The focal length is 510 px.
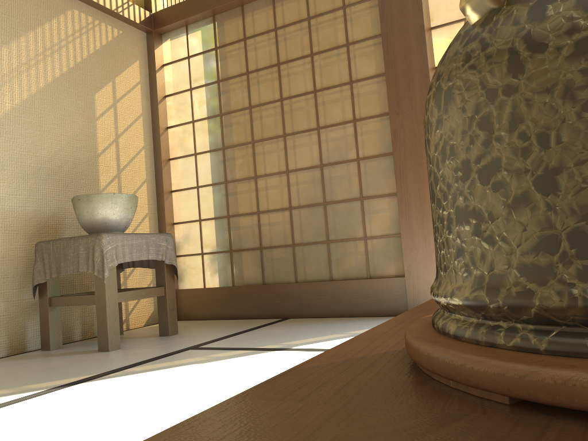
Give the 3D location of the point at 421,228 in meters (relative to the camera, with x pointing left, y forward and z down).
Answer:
(-0.74, 2.93, 0.05)

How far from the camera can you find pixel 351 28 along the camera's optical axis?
129 inches

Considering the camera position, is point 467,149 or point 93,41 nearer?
point 467,149

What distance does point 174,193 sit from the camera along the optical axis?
3912 mm

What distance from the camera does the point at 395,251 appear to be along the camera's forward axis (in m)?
3.10

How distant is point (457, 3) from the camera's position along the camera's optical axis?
3069mm

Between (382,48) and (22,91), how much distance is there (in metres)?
2.17

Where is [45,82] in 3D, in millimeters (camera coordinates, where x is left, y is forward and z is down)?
(1523, 3116, -845)

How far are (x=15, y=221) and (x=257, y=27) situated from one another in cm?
203

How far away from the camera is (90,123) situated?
3390 mm

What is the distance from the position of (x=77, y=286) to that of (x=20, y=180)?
726 millimetres

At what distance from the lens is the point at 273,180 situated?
351cm

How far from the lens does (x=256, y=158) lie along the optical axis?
11.7 ft

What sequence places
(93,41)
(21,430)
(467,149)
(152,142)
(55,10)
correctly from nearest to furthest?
(467,149) → (21,430) → (55,10) → (93,41) → (152,142)

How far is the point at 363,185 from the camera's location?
3201mm

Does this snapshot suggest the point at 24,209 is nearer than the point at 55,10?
Yes

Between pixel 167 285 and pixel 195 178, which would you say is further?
pixel 195 178

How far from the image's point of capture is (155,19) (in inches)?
155

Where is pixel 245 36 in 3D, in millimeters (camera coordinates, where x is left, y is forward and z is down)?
(347, 3639, -1315)

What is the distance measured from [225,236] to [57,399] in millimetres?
2117

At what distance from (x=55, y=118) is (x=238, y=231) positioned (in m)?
1.38

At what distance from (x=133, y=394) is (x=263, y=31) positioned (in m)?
2.73

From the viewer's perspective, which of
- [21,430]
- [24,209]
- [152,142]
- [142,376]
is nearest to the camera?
[21,430]
